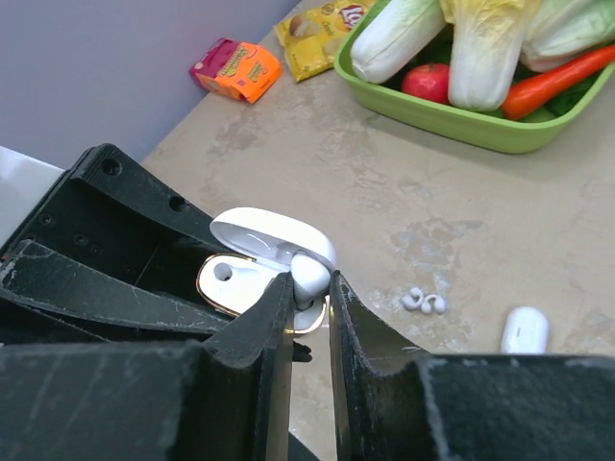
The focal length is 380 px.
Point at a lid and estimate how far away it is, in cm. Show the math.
Pixel: (261, 234)
Opposite edges: (216, 218), (335, 262)
Size in pixels = sqrt((335 - 216)^2 + (262 - 218)^2) = 127 px
Actual size: about 4.9 cm
Depth = focal length * actual size / size in pixels = 380 * 4.9 / 127 = 14.7 cm
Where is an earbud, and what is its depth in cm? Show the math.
Pixel: (310, 276)
Opposite edges: (294, 282), (330, 277)
Size in pixels = sqrt((330 - 294)^2 + (282 - 277)^2) = 36 px
Actual size: about 1.4 cm
Depth = focal length * actual size / size in pixels = 380 * 1.4 / 36 = 14.8 cm
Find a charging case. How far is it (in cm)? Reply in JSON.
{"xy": [233, 280], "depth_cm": 15.3}
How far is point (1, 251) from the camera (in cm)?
15.1
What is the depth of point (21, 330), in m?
0.150
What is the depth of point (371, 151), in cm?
57.7
